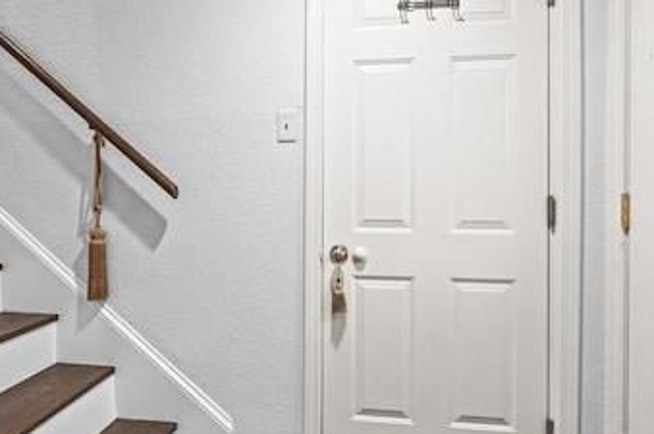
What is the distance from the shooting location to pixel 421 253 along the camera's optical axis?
1924mm

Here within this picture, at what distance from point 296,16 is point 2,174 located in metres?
1.33

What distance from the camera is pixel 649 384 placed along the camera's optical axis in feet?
5.28

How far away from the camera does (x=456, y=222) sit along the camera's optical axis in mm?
1905

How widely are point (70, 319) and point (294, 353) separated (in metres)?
0.87

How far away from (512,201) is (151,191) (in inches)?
52.2

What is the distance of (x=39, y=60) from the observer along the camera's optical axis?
202 cm

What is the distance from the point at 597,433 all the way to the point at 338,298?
0.97m

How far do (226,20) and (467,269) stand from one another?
4.16 ft

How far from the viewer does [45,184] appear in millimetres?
2050

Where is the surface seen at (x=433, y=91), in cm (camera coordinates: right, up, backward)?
(37, 45, -188)

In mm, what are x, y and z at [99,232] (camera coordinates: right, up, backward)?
(-852, -55, -1936)

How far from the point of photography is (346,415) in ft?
6.53

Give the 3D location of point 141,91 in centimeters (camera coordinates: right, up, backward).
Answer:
(-71, 48, -198)

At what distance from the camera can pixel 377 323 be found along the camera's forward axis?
1.96m

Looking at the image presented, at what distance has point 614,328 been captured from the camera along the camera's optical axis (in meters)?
1.77

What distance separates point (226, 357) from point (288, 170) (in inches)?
29.2

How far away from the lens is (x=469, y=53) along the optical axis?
1864 millimetres
